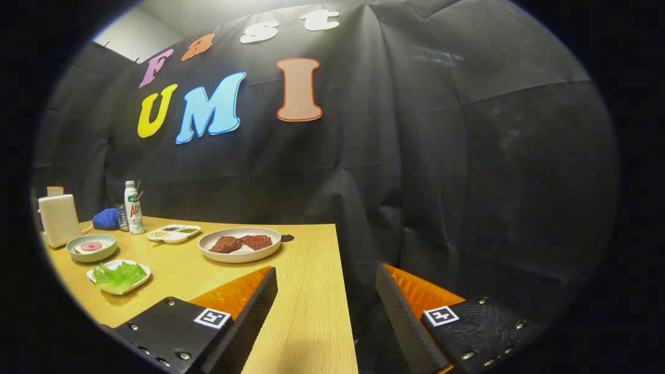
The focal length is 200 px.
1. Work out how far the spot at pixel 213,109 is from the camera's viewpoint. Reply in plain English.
Around 0.651m.
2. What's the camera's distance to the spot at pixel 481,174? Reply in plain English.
Estimated at 0.486m.
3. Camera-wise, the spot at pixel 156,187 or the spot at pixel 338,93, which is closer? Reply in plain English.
I'd say the spot at pixel 338,93.
